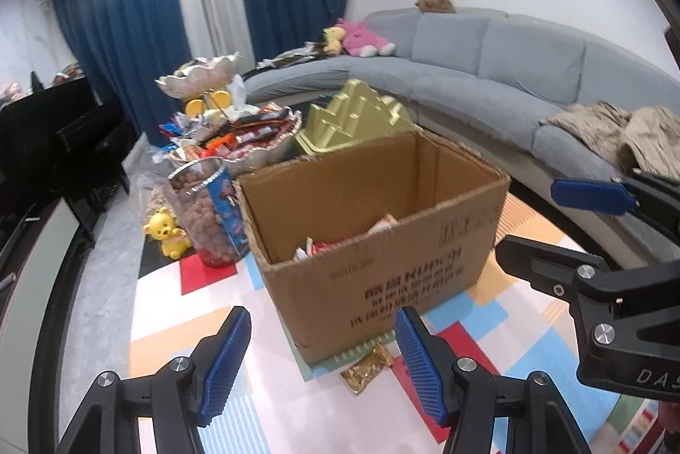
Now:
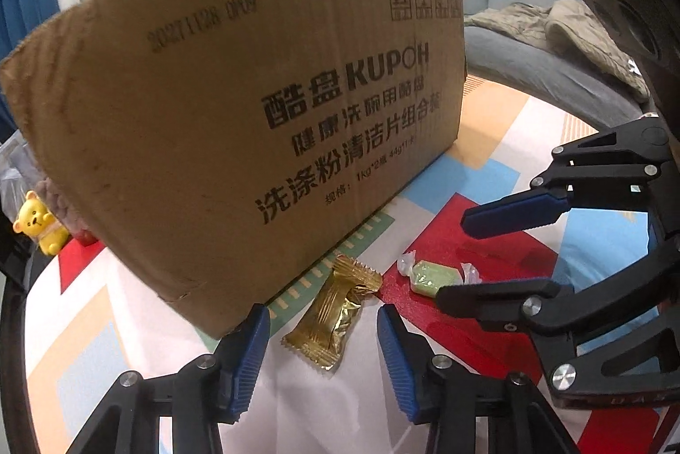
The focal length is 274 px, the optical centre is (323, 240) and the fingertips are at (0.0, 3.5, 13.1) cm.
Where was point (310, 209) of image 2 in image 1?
[372, 322]
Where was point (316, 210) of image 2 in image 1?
[375, 322]
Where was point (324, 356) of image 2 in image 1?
[355, 386]
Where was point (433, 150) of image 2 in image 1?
[454, 292]
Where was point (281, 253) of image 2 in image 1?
[352, 336]
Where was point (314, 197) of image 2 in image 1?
[375, 318]
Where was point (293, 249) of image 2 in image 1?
[358, 335]
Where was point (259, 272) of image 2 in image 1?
[338, 342]
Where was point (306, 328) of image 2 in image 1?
[352, 372]
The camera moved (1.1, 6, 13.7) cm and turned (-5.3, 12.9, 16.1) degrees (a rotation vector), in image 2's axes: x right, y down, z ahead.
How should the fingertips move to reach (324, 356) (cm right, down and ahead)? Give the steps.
In image 1: (355, 386)
Lens distortion: too large to triangulate
Estimated depth: about 11.4 cm
Right of the camera: about 0.1 cm
Down from the camera: about 5.1 cm
From the fingertips = (right, down, depth) - fingertips = (0.1, 5.1, 11.4) - (0.0, 3.5, 13.1) = (0.1, 1.6, -1.7) cm
If I closed now, would that point be between the fingertips? maybe
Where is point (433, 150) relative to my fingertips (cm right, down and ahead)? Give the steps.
In image 1: (454, 292)
Lens distortion: too large to triangulate
Estimated depth: about 17.3 cm
Right of the camera: about 7.7 cm
Down from the camera: about -6.3 cm
From the fingertips = (right, down, depth) - fingertips = (7.7, -6.3, 17.3) - (0.0, 3.5, 13.1) = (7.7, -9.8, 4.2) cm
If I closed now, would that point be between the fingertips? no
